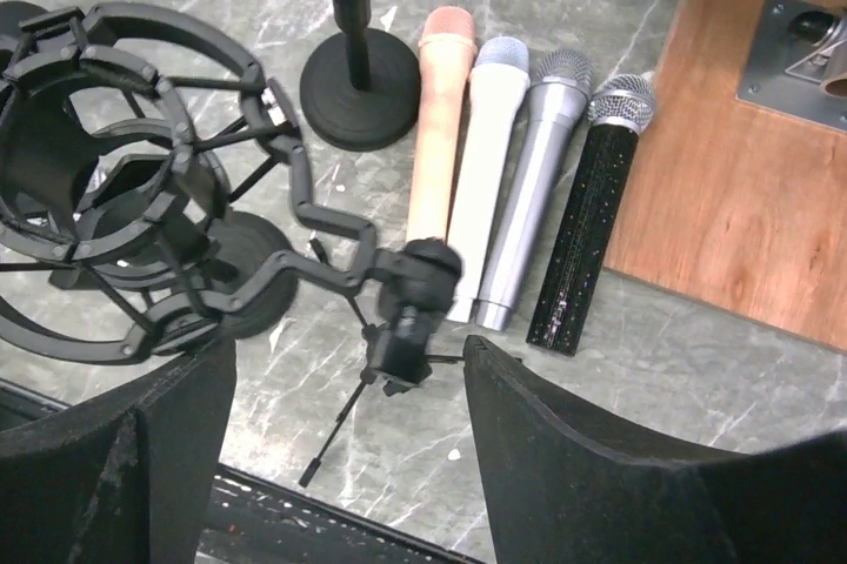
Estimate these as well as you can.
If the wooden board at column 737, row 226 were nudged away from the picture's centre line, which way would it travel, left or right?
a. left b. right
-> b.
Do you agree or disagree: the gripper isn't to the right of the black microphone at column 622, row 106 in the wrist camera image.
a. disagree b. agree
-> b.
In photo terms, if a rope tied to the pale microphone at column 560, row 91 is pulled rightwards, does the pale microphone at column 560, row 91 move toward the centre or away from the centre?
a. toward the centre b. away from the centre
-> b.
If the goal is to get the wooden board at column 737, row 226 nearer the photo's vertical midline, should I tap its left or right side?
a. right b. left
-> a.
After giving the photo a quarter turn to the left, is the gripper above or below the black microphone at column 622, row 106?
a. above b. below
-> b.
